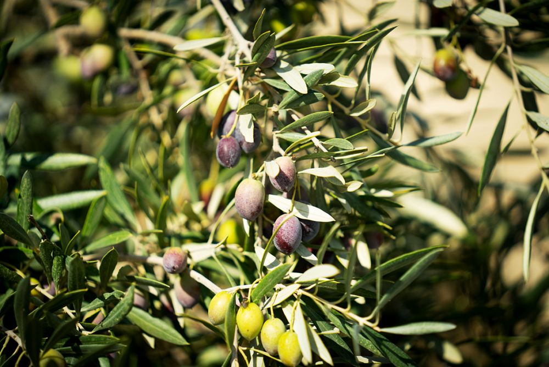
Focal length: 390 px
How far does the cluster of olives at (234, 140) sit from the ripening olive at (250, 199)? Report lengths in centimeters.

~4.0 cm.

If I'm looking through this camera, how far away is the green olive at (249, 320)? Report lengths in centimeters.

~19.2 cm.

depth of the cluster of olives at (234, 140)
Report lengths in centimeters.

~22.3 cm.

Is the blurred leaf at (530, 235) out past 50 cm from the camera? (Y/N)

N.

I want to know how far the ripening olive at (250, 199) is from the camera. Report lengths in centimeters.

~20.2 cm.

At what distance from the camera does the spot at pixel (94, 289) appear? Report lengths in centimeters.

~25.1 cm.

